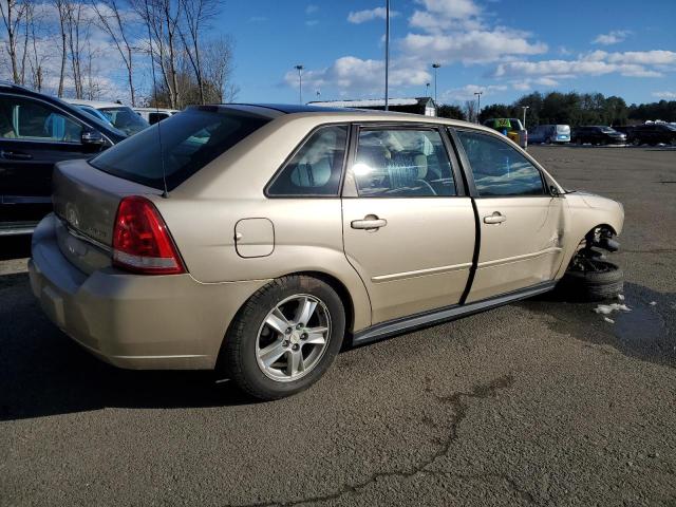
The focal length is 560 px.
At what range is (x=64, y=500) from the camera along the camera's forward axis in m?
2.26

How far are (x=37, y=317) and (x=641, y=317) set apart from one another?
4.72 metres

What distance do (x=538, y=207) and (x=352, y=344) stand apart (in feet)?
6.12

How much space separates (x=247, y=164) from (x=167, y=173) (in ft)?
1.39

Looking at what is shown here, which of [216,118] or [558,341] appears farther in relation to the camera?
[558,341]

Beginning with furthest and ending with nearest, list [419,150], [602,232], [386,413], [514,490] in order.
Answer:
[602,232], [419,150], [386,413], [514,490]

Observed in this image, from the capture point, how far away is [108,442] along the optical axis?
2.67m

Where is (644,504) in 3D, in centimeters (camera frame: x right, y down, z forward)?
(129, 106, 236)

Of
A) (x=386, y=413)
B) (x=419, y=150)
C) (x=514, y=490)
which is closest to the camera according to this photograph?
(x=514, y=490)

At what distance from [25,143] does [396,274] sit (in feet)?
14.2

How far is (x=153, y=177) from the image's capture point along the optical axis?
9.64 ft

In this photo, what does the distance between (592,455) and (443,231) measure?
4.93 ft

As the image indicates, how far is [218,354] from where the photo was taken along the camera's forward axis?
9.26ft

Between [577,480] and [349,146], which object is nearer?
[577,480]

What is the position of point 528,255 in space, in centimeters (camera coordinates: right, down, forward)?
(142, 1, 416)

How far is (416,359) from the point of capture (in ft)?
12.1

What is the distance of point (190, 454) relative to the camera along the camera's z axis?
2598 millimetres

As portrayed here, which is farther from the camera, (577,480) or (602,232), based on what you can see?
(602,232)

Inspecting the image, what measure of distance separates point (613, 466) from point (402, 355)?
1.46 m

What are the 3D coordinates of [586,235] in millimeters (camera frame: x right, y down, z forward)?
(2140, -159, 4816)

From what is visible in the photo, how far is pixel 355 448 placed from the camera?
2688 mm

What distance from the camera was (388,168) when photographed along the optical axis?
342 cm

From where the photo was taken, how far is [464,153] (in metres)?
3.83
